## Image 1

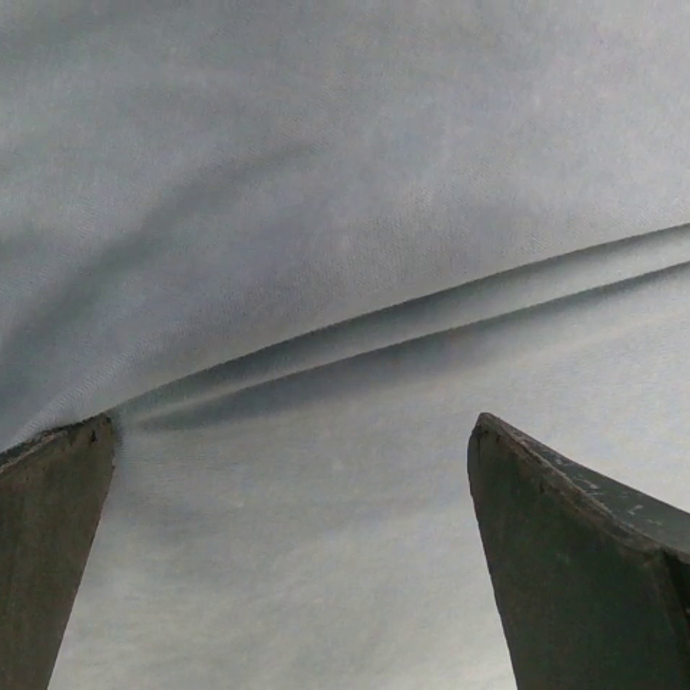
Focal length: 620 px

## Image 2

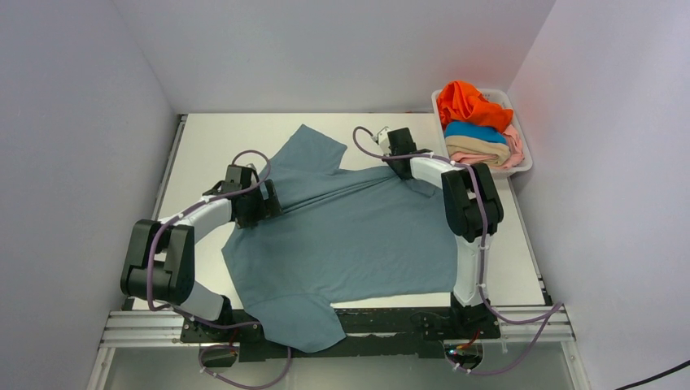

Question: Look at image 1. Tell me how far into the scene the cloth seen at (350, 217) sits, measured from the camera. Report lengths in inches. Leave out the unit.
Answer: 5.8

